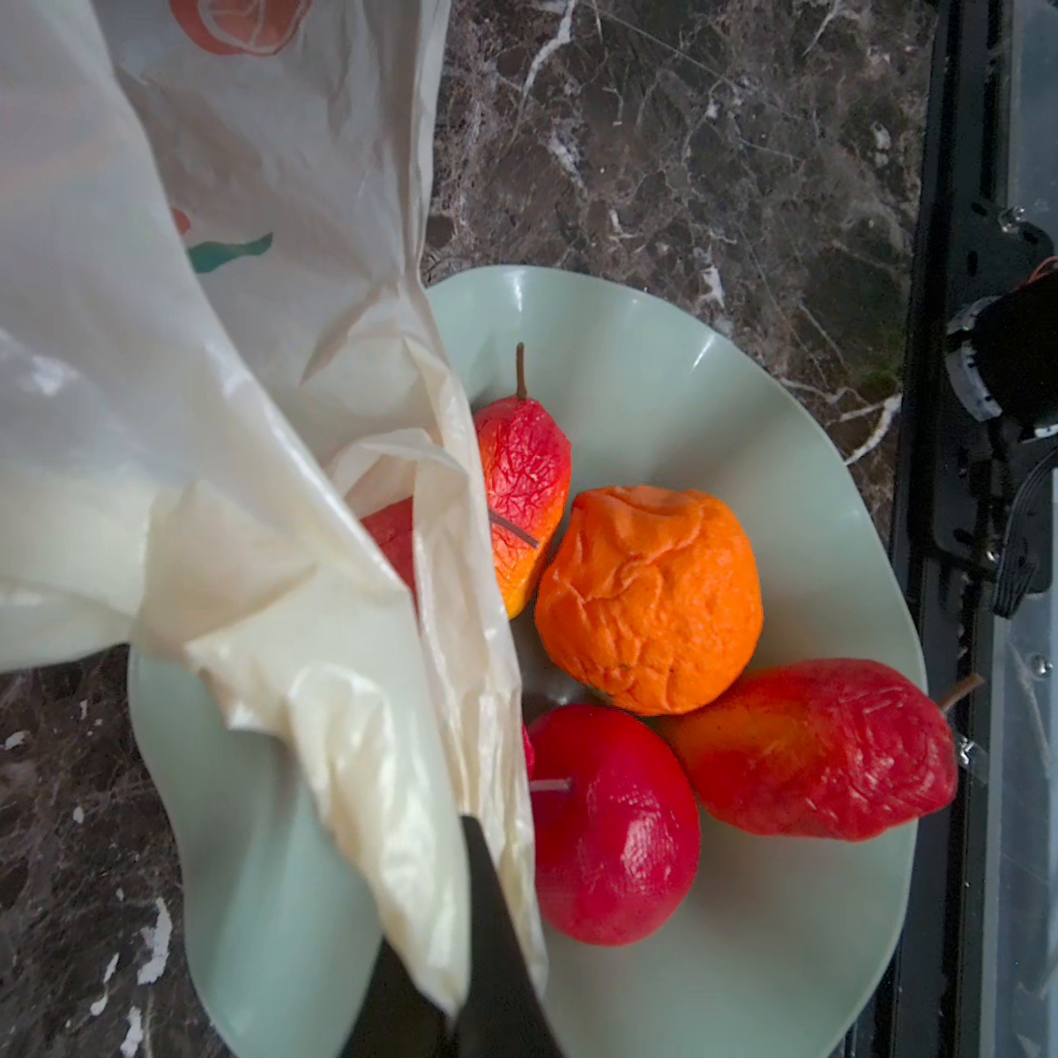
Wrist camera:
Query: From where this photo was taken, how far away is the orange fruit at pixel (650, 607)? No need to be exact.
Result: It's about 17 cm away.
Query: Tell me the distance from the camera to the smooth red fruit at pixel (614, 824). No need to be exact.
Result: I'd estimate 16 cm.
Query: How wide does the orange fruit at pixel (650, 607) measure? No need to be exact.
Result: 6 cm
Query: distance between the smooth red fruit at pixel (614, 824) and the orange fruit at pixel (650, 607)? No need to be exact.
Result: ~6 cm
